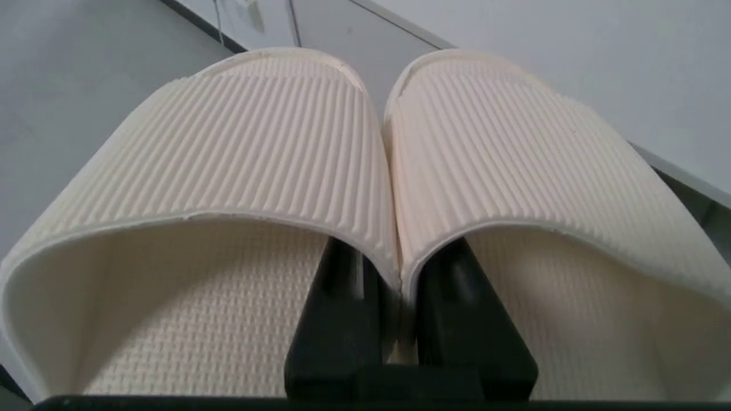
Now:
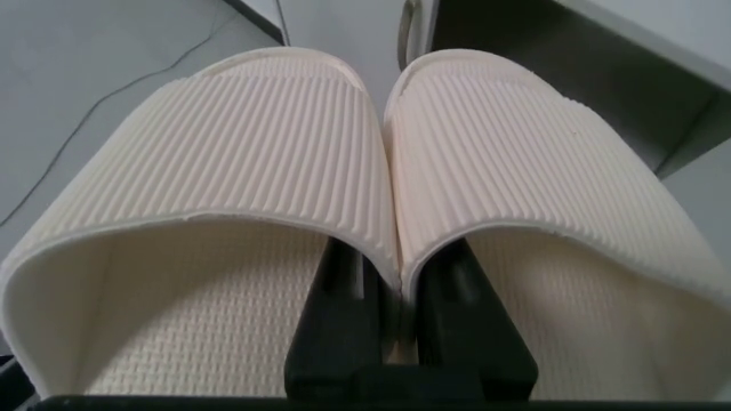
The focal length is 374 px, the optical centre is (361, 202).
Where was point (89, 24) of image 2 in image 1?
[90, 73]
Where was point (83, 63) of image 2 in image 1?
[86, 113]
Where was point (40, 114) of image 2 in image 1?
[44, 168]
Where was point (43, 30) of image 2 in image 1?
[44, 81]
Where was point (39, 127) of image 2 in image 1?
[43, 181]
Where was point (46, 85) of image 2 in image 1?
[49, 137]
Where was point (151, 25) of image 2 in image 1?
[152, 72]
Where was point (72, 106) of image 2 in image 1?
[77, 158]
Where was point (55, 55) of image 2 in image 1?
[57, 106]
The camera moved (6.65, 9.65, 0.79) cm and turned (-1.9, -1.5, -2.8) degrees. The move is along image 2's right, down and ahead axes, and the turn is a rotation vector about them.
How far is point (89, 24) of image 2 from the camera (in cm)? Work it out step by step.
Same point in image 1: (90, 73)
Lens distortion: small
Corrected for the turn = (90, 73) rotated by (1.9, 1.5, 2.8) degrees = (108, 49)
Shift in y = 49 - 24 = 25 px
Pixels from centre = 49 - 202 = -153 px
Depth = (focal length * move down - pixels from centre * move ahead) / shift = (374 * 9.65 - (-153) * 0.79) / 25 = (3609.1 - (-120.87)) / 25 = 3729.97 / 25 = 149.2 cm
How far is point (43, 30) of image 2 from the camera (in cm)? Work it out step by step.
Same point in image 1: (44, 81)
Lens distortion: small
Corrected for the turn = (44, 81) rotated by (1.9, 1.5, 2.8) degrees = (63, 55)
Shift in y = 55 - 30 = 25 px
Pixels from centre = 55 - 202 = -147 px
Depth = (focal length * move down - pixels from centre * move ahead) / shift = (374 * 9.65 - (-147) * 0.79) / 25 = (3609.1 - (-116.13)) / 25 = 3725.23 / 25 = 149.0 cm
